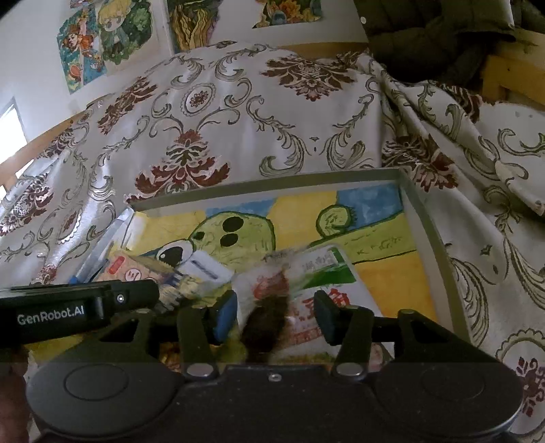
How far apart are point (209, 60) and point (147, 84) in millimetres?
146

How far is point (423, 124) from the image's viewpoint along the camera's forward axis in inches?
11.65

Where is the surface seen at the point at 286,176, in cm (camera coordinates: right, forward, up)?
(1.2, 26.9, 6.4)

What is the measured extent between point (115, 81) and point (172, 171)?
802mm

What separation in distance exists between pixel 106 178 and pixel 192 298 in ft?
0.996

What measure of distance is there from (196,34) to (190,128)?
2.009 ft

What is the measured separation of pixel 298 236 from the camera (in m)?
0.242

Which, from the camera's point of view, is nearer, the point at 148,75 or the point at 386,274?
the point at 386,274

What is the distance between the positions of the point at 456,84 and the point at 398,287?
43.7cm

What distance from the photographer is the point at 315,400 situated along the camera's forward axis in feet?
0.151

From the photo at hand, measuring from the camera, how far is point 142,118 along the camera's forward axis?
1.283 feet

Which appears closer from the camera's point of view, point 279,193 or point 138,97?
point 279,193

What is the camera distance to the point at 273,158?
0.334m

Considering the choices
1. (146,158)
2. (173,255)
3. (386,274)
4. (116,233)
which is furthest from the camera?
(146,158)

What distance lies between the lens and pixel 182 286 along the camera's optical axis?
194 millimetres

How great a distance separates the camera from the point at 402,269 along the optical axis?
0.183 metres

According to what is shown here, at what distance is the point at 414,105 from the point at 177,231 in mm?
394

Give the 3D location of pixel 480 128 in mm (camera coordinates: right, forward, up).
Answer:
(248, 212, 129)

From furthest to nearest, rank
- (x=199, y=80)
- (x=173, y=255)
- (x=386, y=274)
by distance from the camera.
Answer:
1. (x=199, y=80)
2. (x=173, y=255)
3. (x=386, y=274)

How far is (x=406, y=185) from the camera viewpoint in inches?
8.82

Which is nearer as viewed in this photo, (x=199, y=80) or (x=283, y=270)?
(x=283, y=270)

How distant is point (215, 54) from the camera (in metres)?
0.441

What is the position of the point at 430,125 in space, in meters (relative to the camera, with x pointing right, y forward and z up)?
(0.221, 0.289, 0.156)
